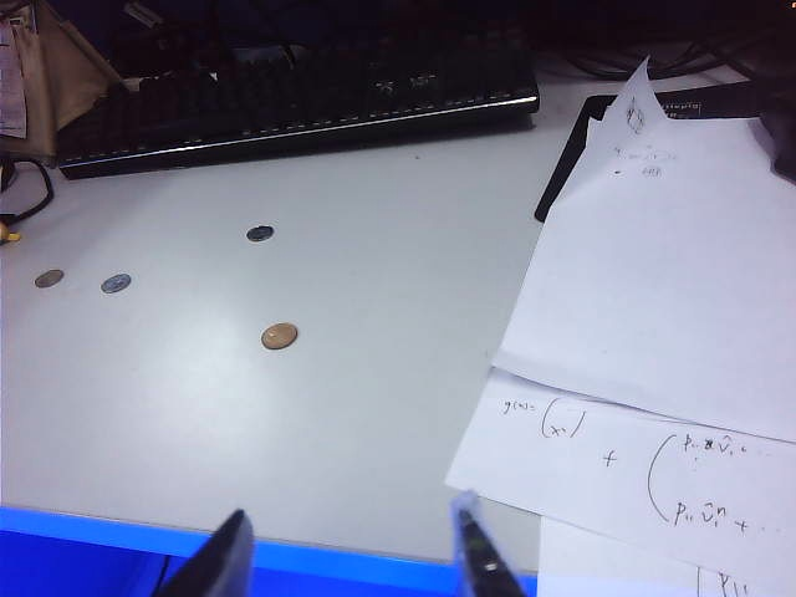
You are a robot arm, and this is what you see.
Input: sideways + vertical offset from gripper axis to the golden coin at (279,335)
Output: left 0.066 metres, then down 0.102 metres
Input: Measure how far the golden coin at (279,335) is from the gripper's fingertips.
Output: 0.230 metres
